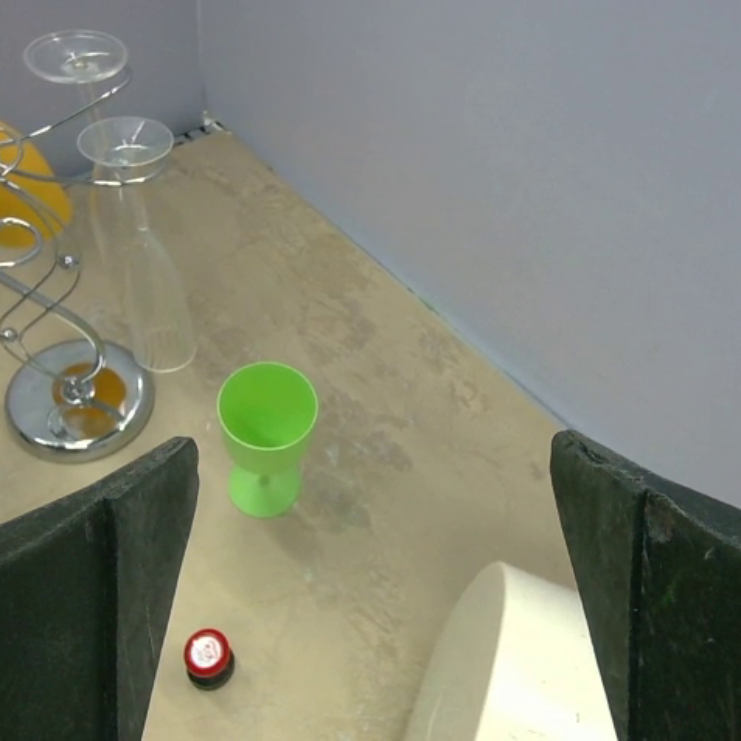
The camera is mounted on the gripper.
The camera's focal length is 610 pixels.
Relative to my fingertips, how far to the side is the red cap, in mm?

Looks like 132 millimeters left.

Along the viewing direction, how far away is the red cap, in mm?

Somewhere near 480 millimeters.

